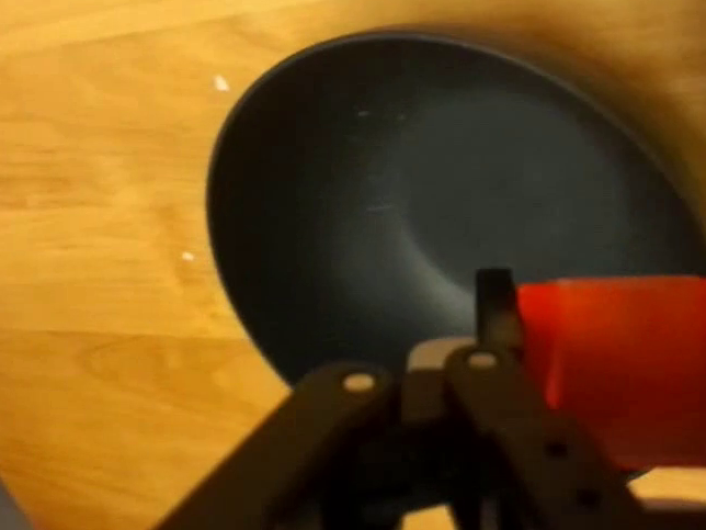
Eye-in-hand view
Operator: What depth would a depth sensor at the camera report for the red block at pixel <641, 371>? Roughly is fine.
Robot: 14 centimetres
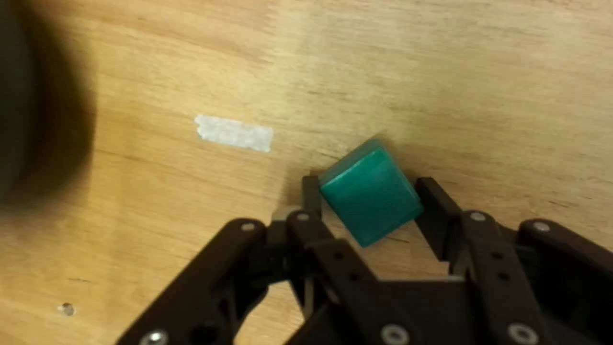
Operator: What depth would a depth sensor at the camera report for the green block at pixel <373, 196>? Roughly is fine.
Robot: 15 centimetres
